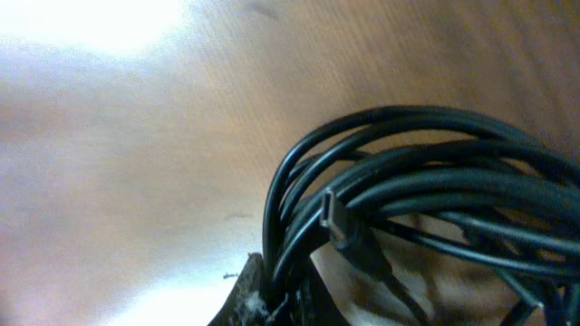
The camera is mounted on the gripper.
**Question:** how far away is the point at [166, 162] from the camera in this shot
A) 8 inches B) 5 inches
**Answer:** B

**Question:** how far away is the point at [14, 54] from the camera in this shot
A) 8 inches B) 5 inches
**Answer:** B

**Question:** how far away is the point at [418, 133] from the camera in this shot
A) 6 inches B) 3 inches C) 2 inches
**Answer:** B

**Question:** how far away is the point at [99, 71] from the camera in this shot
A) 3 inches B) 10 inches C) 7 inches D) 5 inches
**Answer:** D

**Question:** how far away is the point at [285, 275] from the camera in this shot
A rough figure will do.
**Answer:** 3 inches

